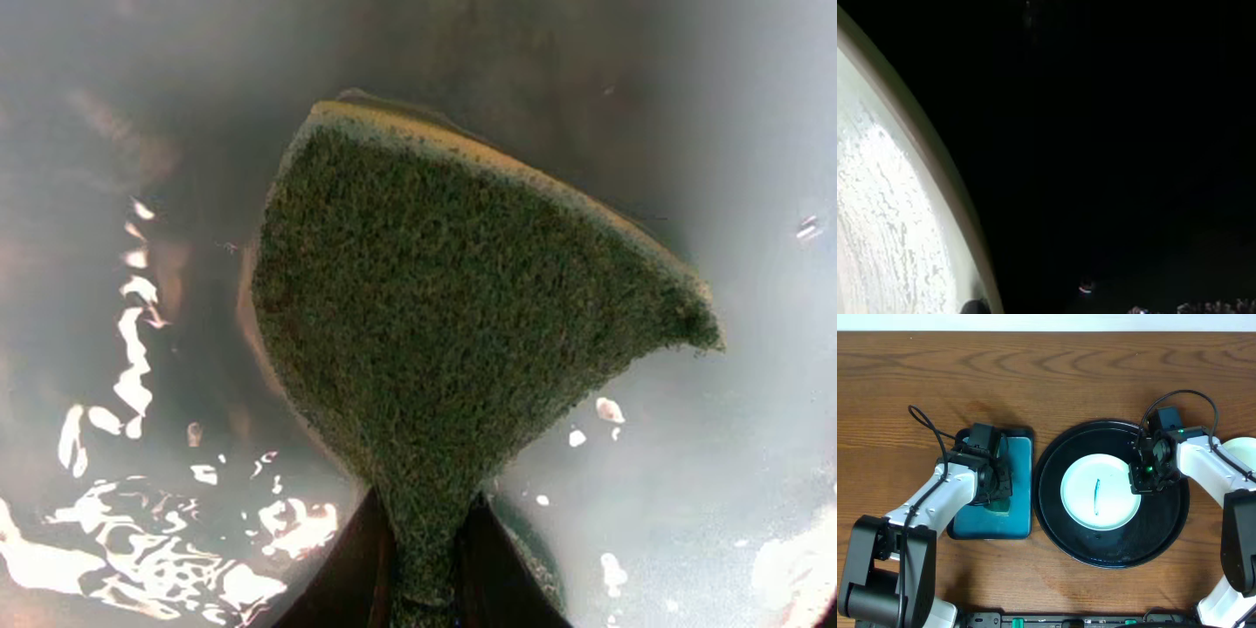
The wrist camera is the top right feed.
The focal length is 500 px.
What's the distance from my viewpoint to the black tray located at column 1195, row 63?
It's roughly 7.8 centimeters from the lens.
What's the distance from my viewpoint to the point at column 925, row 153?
It's roughly 9.8 centimeters from the lens.
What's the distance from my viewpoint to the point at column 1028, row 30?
It's roughly 7.9 centimeters from the lens.
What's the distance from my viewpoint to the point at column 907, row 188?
It's roughly 10.3 centimeters from the lens.
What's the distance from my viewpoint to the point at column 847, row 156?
It's roughly 10.3 centimeters from the lens.
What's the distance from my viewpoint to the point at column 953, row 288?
It's roughly 10.8 centimeters from the lens.
